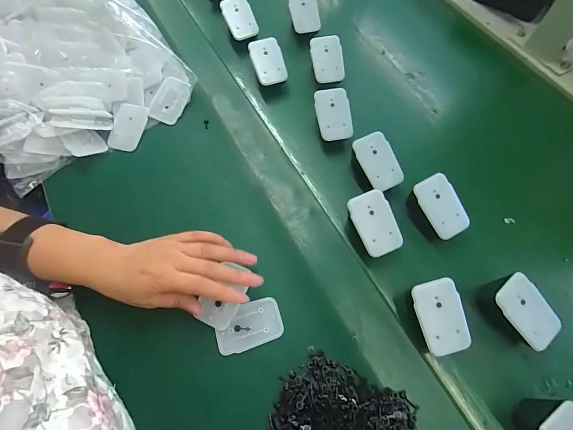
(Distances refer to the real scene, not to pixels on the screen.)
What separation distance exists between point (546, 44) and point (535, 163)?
0.801 ft

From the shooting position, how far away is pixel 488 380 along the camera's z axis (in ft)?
1.010

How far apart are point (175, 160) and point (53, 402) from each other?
315 mm

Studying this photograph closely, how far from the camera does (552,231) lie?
623 mm

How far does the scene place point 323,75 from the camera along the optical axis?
1.457 ft

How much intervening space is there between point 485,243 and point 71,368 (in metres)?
0.769

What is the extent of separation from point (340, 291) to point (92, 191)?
1.164 ft

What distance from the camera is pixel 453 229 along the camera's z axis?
0.342 metres

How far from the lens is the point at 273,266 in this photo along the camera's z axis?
36.8cm

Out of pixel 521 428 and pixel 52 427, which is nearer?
pixel 52 427

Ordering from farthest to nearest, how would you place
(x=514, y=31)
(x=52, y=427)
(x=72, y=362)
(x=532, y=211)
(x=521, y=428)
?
(x=532, y=211) → (x=514, y=31) → (x=521, y=428) → (x=72, y=362) → (x=52, y=427)

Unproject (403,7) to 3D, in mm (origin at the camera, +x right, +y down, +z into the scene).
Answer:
(260, -461, 688)

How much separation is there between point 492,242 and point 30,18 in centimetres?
91.9

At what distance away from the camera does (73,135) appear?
0.407m

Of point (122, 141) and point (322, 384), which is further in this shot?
point (122, 141)

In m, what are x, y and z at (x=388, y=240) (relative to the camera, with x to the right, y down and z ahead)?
(0.111, 0.027, 0.338)

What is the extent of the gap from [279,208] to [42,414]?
0.883 feet

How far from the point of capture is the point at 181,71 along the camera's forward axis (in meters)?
0.446

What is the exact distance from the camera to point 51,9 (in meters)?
0.420

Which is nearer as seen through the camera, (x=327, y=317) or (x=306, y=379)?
(x=306, y=379)

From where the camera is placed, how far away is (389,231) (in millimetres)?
339

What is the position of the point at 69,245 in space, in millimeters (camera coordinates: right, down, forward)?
(-215, 30, 307)

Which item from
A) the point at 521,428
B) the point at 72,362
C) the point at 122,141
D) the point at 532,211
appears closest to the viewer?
the point at 72,362
